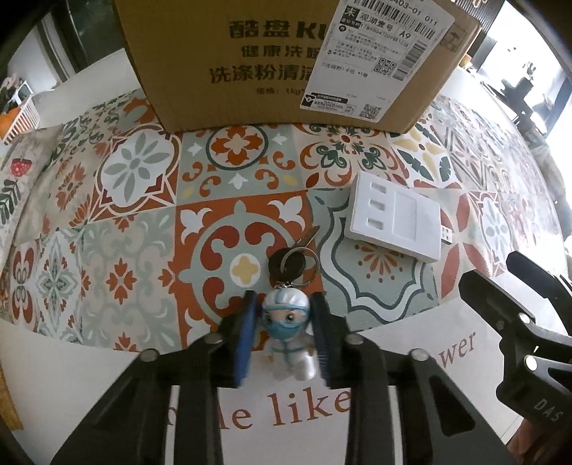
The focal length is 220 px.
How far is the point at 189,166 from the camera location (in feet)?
0.499

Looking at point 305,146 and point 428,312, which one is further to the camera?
point 305,146

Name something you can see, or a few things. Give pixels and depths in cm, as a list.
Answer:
- cardboard box [282, 61]: 10.6 cm
- white USB hub [395, 218]: 13.4 cm
- small figurine keychain [287, 329]: 10.4 cm

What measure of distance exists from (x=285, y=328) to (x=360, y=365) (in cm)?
4.8

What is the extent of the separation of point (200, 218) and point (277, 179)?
6.1 cm

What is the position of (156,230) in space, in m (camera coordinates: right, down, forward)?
(-0.090, -0.009, 0.136)

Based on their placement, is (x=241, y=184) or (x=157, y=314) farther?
(x=241, y=184)

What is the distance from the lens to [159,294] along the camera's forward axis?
124mm

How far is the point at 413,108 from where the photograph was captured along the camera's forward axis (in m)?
0.142

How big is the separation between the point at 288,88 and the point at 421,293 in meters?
0.179

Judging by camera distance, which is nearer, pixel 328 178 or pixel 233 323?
pixel 233 323

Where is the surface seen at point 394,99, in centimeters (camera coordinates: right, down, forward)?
(9.1, -11.8, 13.5)

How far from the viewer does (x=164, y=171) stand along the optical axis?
0.491 ft

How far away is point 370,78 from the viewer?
4.61 inches

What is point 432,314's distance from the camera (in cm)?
13.4

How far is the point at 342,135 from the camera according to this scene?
0.172 meters

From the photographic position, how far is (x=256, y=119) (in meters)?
0.160

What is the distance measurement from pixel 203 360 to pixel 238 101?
6.45 inches
